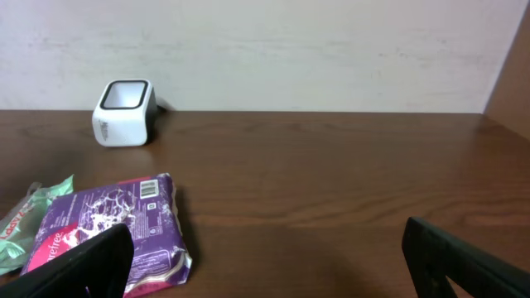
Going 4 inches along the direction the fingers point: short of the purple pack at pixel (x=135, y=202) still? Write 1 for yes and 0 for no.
1
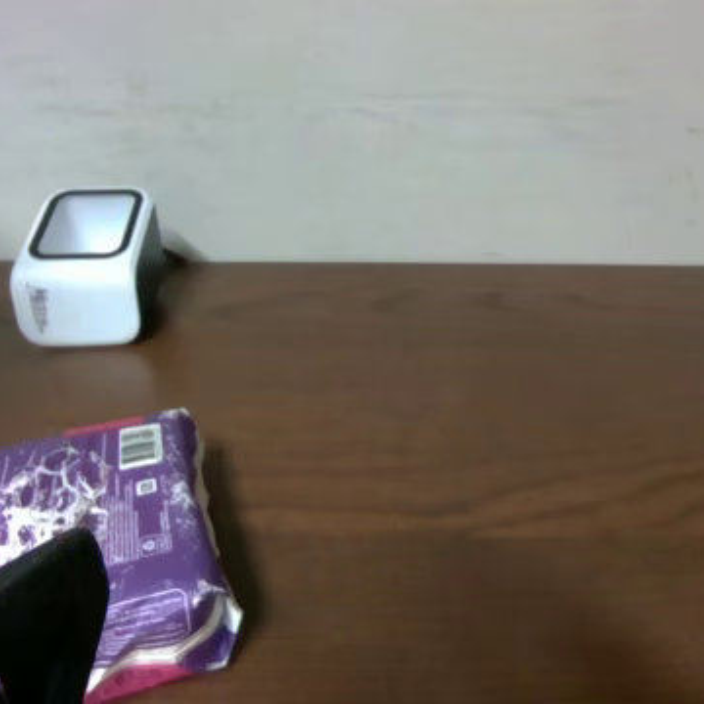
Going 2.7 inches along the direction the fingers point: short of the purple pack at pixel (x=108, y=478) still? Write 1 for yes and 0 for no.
1
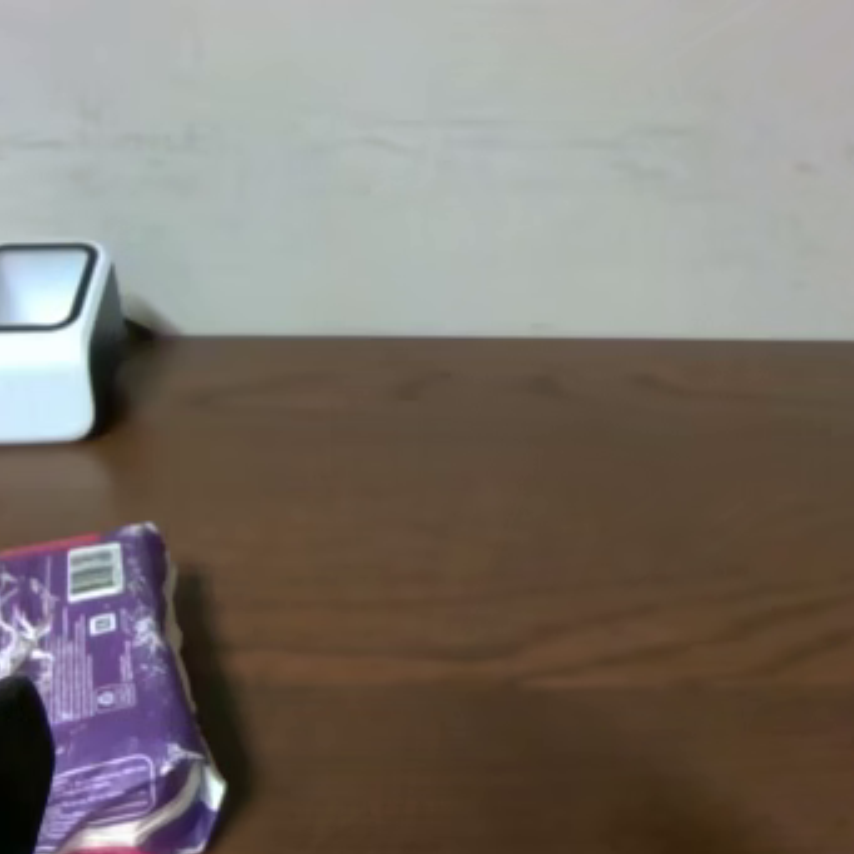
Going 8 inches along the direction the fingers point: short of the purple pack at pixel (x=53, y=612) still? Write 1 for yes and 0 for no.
0
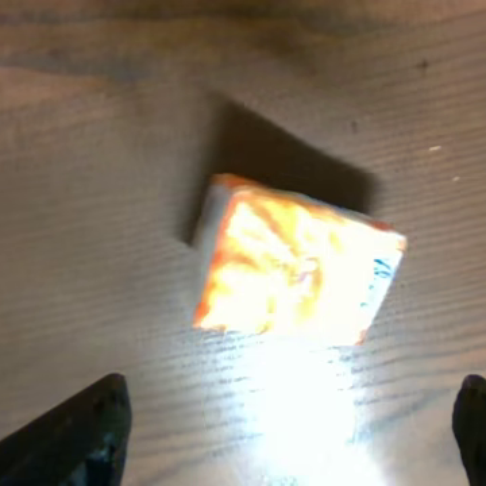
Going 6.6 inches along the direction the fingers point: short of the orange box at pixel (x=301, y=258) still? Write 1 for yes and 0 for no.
0
